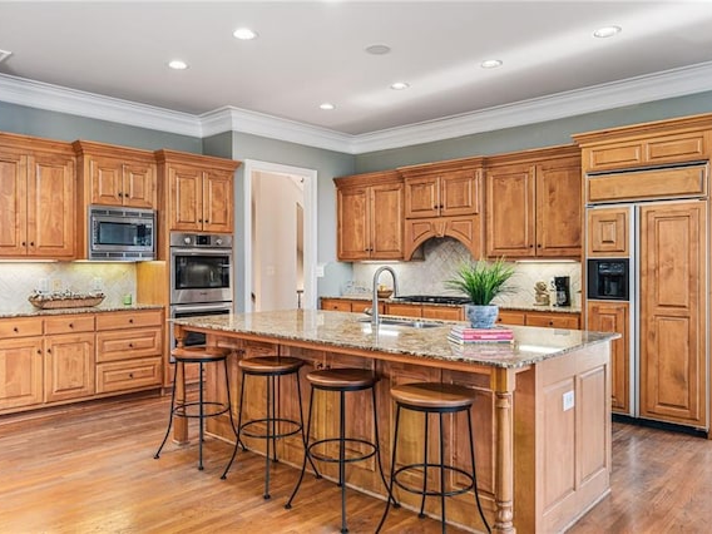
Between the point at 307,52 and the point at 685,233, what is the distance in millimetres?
3169

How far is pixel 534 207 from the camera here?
5474 mm

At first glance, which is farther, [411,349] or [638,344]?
[638,344]

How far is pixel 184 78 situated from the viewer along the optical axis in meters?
4.91

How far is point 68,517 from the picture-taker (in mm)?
2871

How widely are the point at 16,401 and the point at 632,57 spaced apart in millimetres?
5682

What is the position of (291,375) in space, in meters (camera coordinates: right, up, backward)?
(-0.42, -0.70, -3.66)

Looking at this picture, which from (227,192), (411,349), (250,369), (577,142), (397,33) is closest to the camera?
(411,349)

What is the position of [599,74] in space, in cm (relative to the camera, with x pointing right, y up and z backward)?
(209, 165, -490)

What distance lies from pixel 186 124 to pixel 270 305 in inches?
116

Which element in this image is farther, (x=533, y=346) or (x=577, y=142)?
(x=577, y=142)

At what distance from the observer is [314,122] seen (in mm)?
6513

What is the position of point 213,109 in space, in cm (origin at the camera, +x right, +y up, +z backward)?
(-150, 166, -594)

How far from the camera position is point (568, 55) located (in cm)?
445

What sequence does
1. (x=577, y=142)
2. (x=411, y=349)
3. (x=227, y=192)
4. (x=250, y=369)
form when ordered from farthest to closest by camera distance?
(x=227, y=192) > (x=577, y=142) > (x=250, y=369) > (x=411, y=349)

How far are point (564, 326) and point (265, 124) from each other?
3749mm

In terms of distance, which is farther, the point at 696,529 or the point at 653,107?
the point at 653,107

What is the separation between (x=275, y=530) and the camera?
2.75 meters

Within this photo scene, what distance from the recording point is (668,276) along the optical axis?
4397 mm

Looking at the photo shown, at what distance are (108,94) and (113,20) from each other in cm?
181

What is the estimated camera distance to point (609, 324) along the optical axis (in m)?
4.66

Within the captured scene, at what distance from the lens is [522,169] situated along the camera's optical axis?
18.2ft

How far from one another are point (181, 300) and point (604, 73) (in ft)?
14.5
